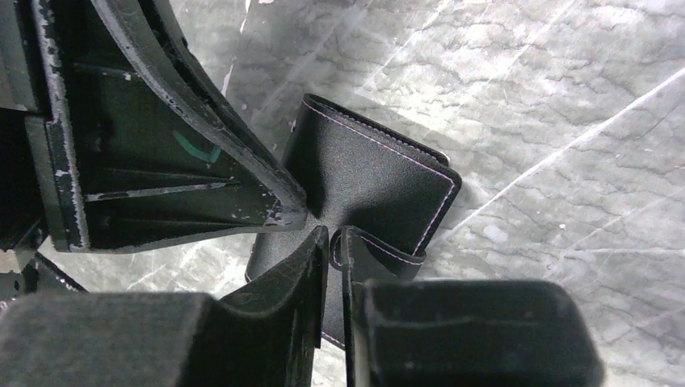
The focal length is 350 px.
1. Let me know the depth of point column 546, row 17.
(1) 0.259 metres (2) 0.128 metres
2
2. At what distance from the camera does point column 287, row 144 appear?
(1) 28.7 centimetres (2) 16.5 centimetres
2
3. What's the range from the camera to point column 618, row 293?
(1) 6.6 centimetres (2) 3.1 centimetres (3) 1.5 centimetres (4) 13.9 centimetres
4
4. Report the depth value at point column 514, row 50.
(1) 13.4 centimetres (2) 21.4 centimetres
1
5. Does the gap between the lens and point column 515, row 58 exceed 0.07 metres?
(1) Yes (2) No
1
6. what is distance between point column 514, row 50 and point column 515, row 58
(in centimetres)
0.3 centimetres
